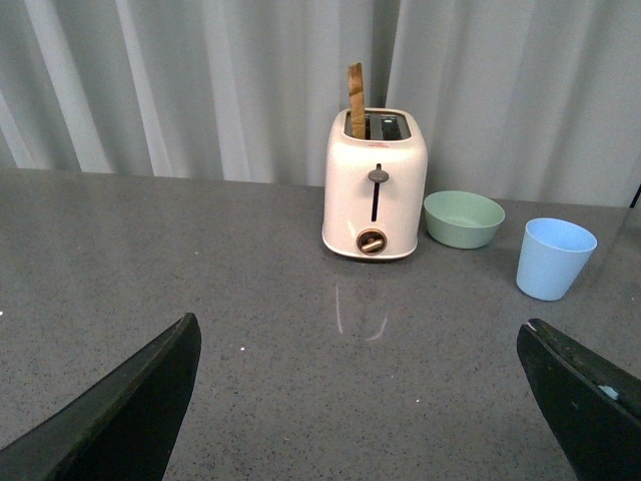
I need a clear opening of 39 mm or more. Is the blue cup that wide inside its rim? Yes.
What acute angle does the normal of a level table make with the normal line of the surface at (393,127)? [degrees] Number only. 7
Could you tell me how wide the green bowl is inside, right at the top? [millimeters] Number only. 117
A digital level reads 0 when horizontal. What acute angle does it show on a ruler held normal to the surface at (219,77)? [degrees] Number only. 6
